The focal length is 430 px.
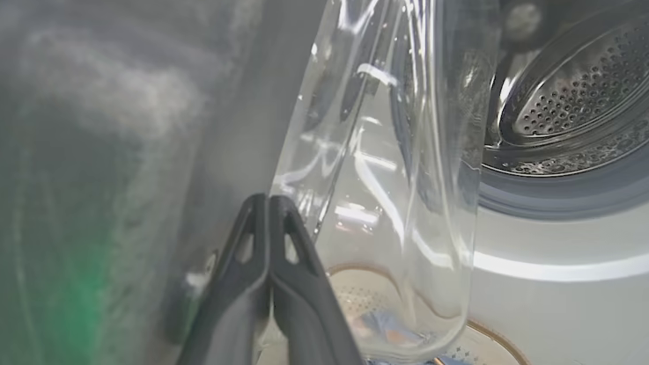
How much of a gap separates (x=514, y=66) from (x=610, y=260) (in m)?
0.237

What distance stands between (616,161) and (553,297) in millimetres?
172

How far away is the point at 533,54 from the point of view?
0.449 meters

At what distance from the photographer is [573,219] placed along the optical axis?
507mm

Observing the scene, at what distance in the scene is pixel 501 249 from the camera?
0.549m

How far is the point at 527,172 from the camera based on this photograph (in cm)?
50.9

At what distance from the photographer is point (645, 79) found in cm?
42.9

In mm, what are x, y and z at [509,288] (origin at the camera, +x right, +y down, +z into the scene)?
(213, 122, 557)

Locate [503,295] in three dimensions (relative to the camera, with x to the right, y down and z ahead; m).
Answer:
(0.209, 0.131, 0.565)

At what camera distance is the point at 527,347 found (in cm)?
60.3

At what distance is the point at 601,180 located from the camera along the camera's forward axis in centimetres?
47.9

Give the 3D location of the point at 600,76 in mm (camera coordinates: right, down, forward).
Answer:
(266, -104, 446)

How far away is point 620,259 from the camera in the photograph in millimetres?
514

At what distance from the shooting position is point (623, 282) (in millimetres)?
510
